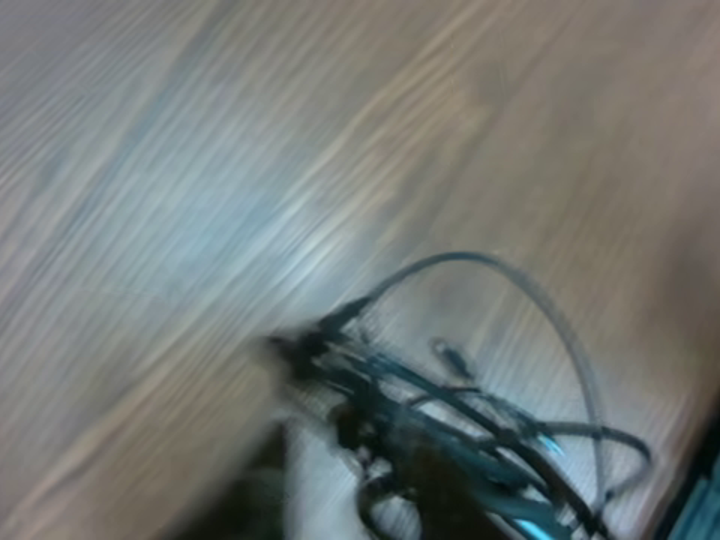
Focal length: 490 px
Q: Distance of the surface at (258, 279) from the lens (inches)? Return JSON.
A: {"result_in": 12.4}
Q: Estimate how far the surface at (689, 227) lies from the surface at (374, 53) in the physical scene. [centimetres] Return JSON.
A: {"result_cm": 29.6}
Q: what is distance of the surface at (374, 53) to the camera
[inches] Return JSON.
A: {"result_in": 13.6}
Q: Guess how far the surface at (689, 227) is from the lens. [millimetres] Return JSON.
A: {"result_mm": 406}
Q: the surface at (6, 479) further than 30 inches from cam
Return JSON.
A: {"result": false}
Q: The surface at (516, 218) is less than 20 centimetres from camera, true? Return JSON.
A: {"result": false}
